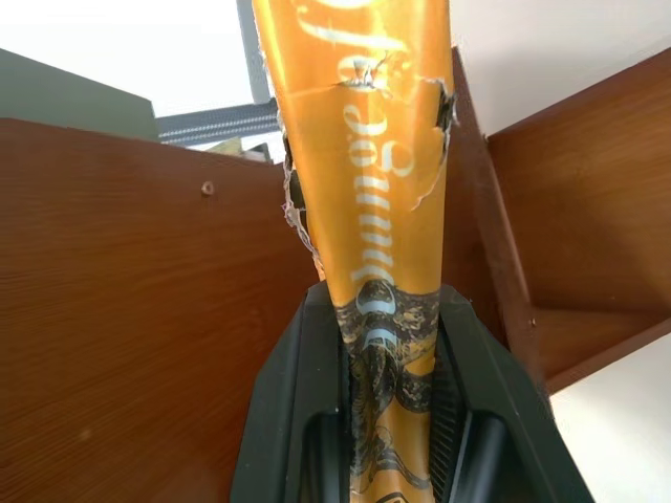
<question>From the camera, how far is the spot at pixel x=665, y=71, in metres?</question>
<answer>0.237 m</answer>
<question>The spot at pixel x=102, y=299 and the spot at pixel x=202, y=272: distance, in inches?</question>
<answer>2.0 in</answer>
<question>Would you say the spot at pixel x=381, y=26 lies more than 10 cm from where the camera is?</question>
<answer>No</answer>
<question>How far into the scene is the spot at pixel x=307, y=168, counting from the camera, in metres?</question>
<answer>0.059 m</answer>
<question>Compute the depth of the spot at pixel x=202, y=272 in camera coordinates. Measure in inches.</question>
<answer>7.3 in</answer>
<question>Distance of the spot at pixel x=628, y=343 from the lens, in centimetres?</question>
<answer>24.2 cm</answer>
